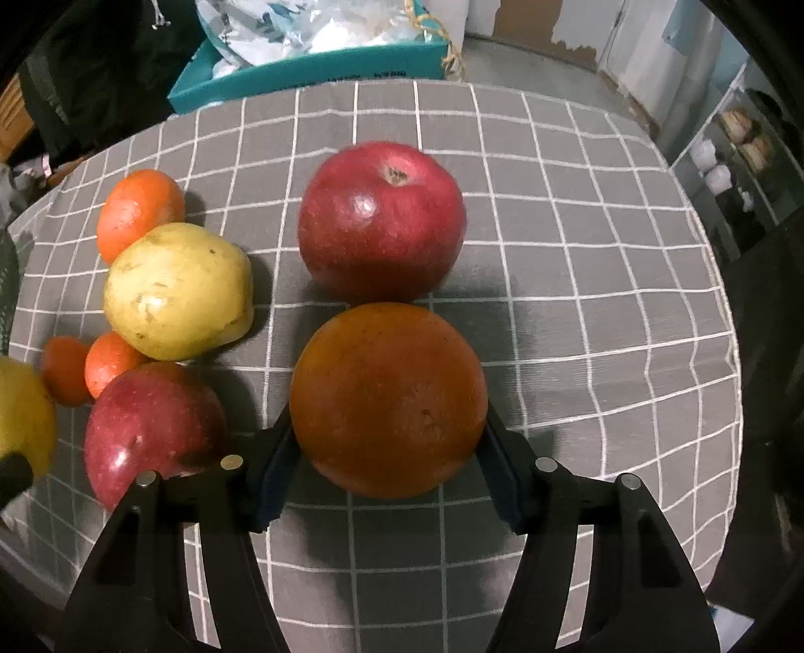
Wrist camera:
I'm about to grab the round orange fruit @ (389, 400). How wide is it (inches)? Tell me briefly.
The breadth of the round orange fruit @ (389, 400) is about 2.4 inches.

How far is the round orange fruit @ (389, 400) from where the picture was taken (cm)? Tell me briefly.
From the lens, the round orange fruit @ (389, 400) is about 8.0 centimeters away.

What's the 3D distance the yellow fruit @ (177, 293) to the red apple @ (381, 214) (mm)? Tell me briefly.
The yellow fruit @ (177, 293) and the red apple @ (381, 214) sit about 82 millimeters from each other.

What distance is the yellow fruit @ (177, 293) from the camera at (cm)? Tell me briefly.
The range from the camera to the yellow fruit @ (177, 293) is 9.8 centimeters.

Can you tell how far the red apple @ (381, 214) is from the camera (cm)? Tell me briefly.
The distance from the camera to the red apple @ (381, 214) is 9.7 centimeters.

